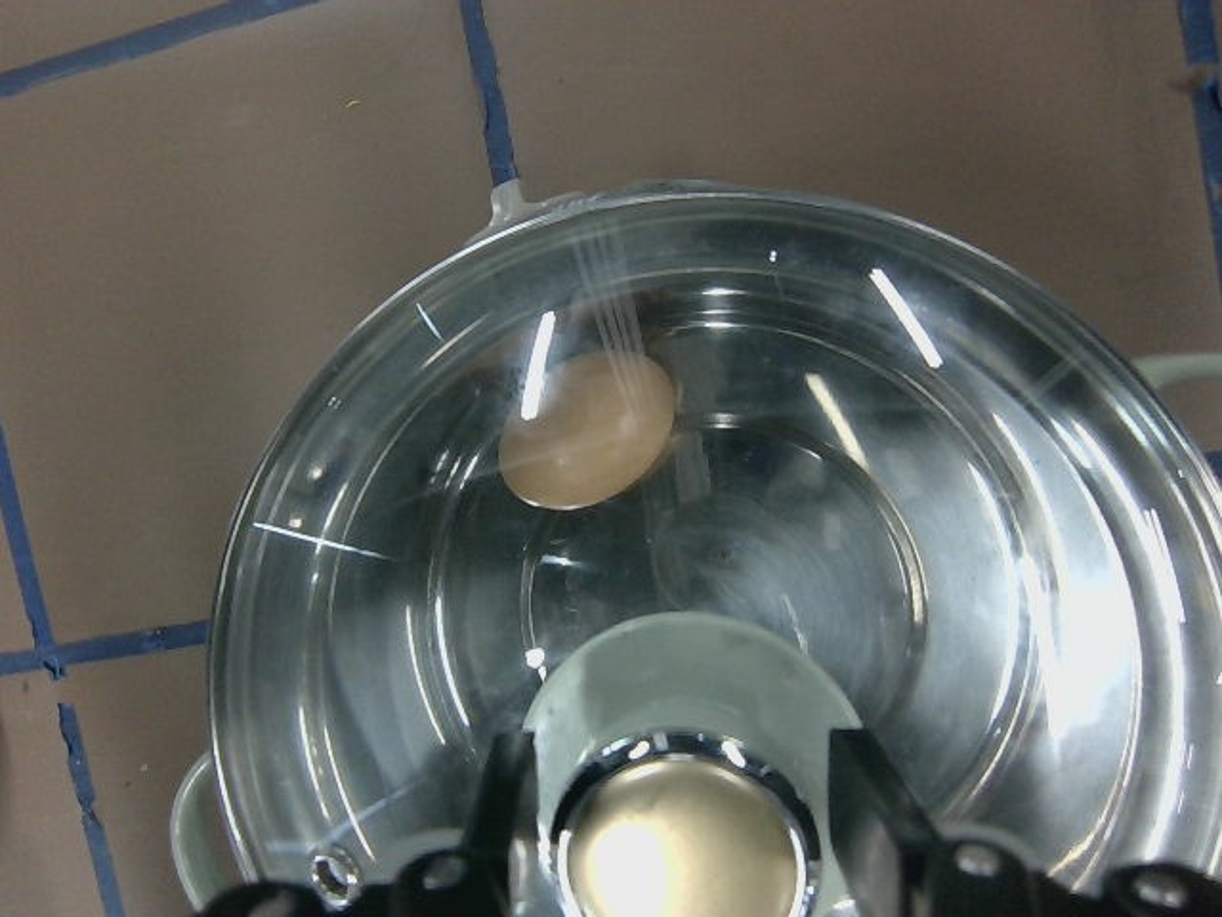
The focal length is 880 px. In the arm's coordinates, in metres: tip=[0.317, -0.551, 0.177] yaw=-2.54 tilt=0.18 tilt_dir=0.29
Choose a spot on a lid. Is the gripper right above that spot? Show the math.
Lid: pixel (1037, 562)
Spot straight below the gripper: (682, 784)
Offset right in the image ≈ 0.088 m
Offset up in the image ≈ 0.026 m
Image right, in the arm's axes = (cos(yaw), sin(yaw)) = (cos(-2.54), sin(-2.54)) = (-0.824, -0.566)
Image up, in the arm's axes = (-sin(yaw), cos(yaw)) = (0.566, -0.824)
Move = offset right × image right + offset up × image up = 0.088 × (-0.824, -0.566) + 0.026 × (0.566, -0.824) = (-0.058, -0.071) m
Goal = tip + move = (0.317, -0.551) + (-0.058, -0.071) = (0.259, -0.622) m
Distance to move = √((-0.058)² + (-0.071)²) = 0.092 m
Lined up (within 0.02 m)? 0.092 ≥ 0.02, so no
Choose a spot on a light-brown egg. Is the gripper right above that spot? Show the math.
Light-brown egg: pixel (579, 447)
Spot straight below the gripper: (682, 784)
Offset right in the image ≈ -0.040 m
Offset up in the image ≈ 0.059 m
Image right, in the arm's axes = (cos(yaw), sin(yaw)) = (cos(-2.54), sin(-2.54)) = (-0.824, -0.566)
Image up, in the arm's axes = (-sin(yaw), cos(yaw)) = (0.566, -0.824)
Move = offset right × image right + offset up × image up = -0.040 × (-0.824, -0.566) + 0.059 × (0.566, -0.824) = (0.066, -0.026) m
Goal = tip + move = (0.317, -0.551) + (0.066, -0.026) = (0.383, -0.577) m
Distance to move = √(0.066² + (-0.026)²) = 0.071 m
Lined up (within 0.02 m)? 0.071 ≥ 0.02, so no
